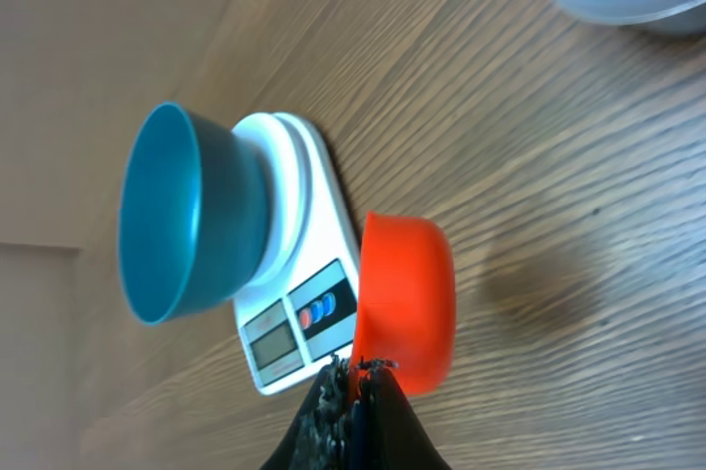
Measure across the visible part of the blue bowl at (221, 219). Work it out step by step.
Physical size ≈ 13.6 cm
Opposite edges: (185, 314), (202, 118)
Size in pixels = √((202 − 185)² + (314 − 118)²) = 197 px
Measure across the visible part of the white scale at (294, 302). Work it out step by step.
Physical size ≈ 20.7 cm
Opposite edges: (294, 116), (296, 383)
Size in pixels = √((296 − 294)² + (383 − 116)²) = 267 px
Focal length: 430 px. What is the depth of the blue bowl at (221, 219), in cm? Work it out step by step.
Depth = focal length × physical size ÷ size in pixels = 430 × 13.6 ÷ 197 = 29.7 cm
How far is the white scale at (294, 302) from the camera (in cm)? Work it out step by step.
Depth = focal length × physical size ÷ size in pixels = 430 × 20.7 ÷ 267 = 33.3 cm
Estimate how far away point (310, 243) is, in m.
0.310
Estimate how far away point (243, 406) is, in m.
0.400
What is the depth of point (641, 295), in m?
0.183
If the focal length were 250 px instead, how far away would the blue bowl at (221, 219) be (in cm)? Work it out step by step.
Depth = focal length × physical size ÷ size in pixels = 250 × 13.6 ÷ 197 = 17.3 cm
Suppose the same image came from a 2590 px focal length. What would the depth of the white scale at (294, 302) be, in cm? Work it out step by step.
Depth = focal length × physical size ÷ size in pixels = 2590 × 20.7 ÷ 267 = 200.8 cm
